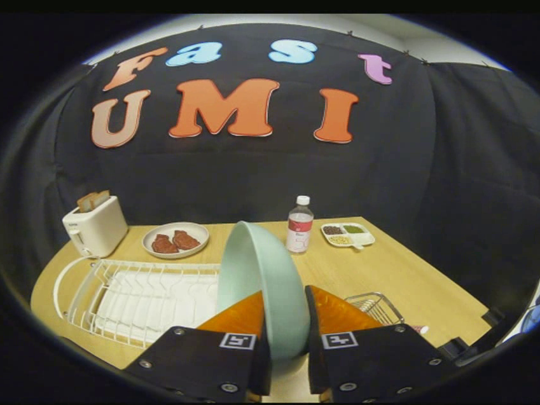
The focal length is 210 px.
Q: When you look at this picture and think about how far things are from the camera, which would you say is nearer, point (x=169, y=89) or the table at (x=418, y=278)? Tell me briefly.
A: Looks like the table at (x=418, y=278).
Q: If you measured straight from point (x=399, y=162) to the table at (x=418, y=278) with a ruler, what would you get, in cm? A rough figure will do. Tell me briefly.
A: That's roughly 59 centimetres.
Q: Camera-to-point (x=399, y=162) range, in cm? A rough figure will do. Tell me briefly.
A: Depth: 77 centimetres.
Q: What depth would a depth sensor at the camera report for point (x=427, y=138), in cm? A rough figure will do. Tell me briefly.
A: 74 centimetres, roughly.
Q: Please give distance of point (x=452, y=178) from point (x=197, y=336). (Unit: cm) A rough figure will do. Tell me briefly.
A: 105 centimetres or so.
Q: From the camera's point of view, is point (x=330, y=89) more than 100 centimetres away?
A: No.
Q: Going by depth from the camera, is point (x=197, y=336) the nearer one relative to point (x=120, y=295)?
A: Yes.
